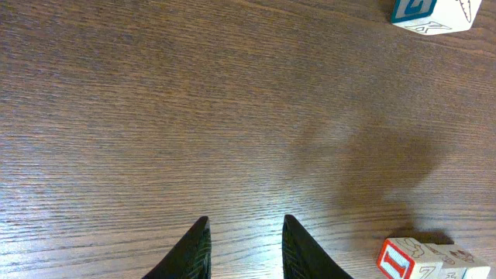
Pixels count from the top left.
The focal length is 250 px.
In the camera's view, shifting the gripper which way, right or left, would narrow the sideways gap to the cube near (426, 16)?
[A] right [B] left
A

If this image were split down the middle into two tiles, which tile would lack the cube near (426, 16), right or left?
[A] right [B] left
B

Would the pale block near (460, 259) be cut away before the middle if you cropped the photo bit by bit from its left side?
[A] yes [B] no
B

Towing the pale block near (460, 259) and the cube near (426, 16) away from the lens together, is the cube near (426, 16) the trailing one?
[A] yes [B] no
A

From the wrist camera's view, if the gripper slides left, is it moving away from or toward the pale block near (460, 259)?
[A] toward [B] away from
B

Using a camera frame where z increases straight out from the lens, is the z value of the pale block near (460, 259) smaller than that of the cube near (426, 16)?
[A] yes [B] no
B

